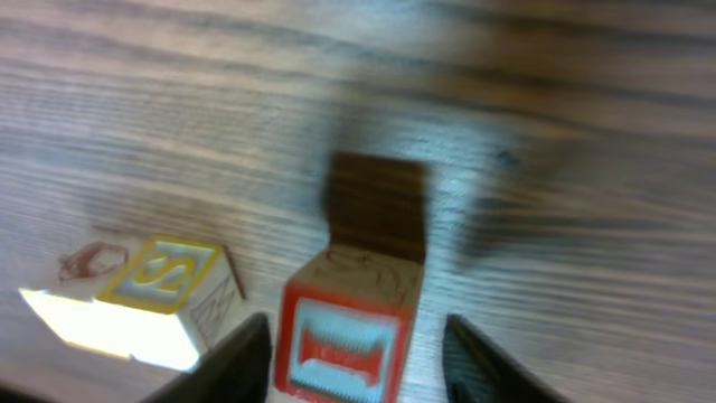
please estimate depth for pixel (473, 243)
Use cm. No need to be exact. About 10 cm.
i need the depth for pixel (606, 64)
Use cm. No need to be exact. It's 6 cm away.
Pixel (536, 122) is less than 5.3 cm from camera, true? no
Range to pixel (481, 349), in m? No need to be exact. About 0.07 m from the camera.
